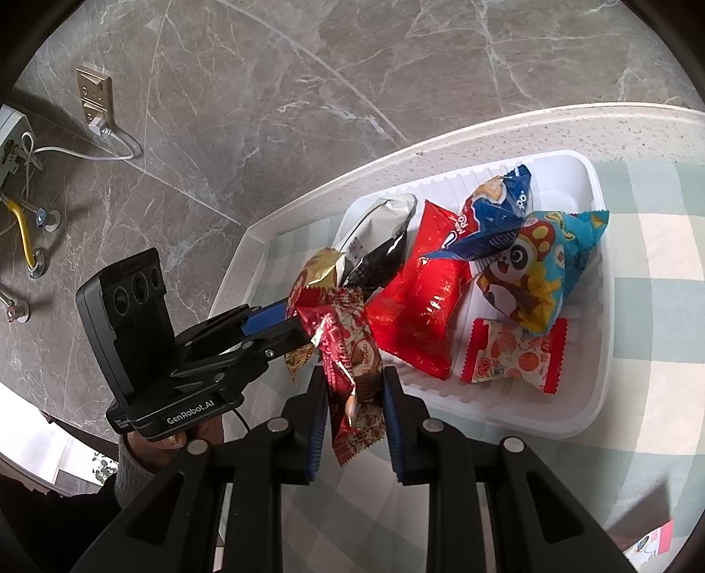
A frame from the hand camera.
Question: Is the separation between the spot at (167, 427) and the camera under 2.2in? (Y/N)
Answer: N

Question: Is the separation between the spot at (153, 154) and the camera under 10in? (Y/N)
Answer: N

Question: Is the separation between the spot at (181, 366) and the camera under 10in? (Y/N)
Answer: Y

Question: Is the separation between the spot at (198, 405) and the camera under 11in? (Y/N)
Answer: Y

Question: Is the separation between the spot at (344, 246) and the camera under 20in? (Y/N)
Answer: Y

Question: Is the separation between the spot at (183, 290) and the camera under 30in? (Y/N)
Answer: Y

